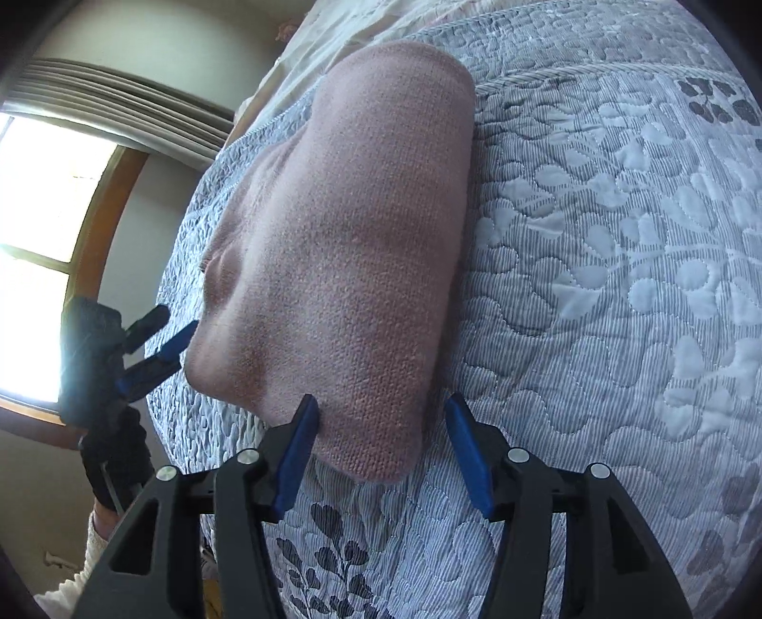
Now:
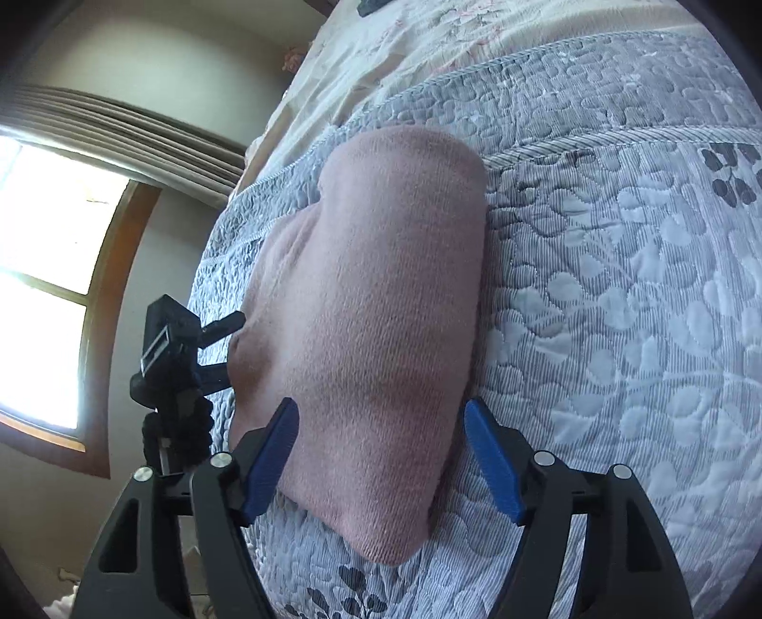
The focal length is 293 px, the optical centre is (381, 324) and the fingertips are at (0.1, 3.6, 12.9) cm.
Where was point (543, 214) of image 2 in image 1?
[527, 123]
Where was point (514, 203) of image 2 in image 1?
[499, 118]
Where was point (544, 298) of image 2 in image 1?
[533, 185]
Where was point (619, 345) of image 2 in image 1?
[614, 222]
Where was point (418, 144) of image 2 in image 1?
[415, 51]
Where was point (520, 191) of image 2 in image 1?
[505, 109]
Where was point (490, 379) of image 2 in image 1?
[482, 262]
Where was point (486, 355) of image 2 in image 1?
[476, 242]
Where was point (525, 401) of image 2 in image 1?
[522, 276]
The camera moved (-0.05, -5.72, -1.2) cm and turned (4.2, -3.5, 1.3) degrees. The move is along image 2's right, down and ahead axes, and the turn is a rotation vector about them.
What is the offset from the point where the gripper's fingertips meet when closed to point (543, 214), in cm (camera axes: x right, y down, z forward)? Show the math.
Match in image 1: (527, 123)
Lens distortion: too large to triangulate
Estimated depth ≈ 16.3 cm
Right of the camera ≈ 10.8 cm
Down from the camera ≈ -7.4 cm
From the fingertips = (right, down, depth) - fingertips = (10.8, -7.4, 16.3) - (0.1, 3.6, 12.9) = (10.7, -11.0, 3.4) cm
Between the fingers? no
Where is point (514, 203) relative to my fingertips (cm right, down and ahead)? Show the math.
Match in image 1: (499, 118)
Lens distortion: too large to triangulate
Estimated depth ≈ 18.4 cm
Right of the camera ≈ 9.7 cm
Down from the camera ≈ -8.8 cm
From the fingertips = (right, down, depth) - fingertips = (9.7, -8.8, 18.4) - (0.1, 3.6, 12.9) = (9.6, -12.4, 5.5) cm
Between the fingers? no
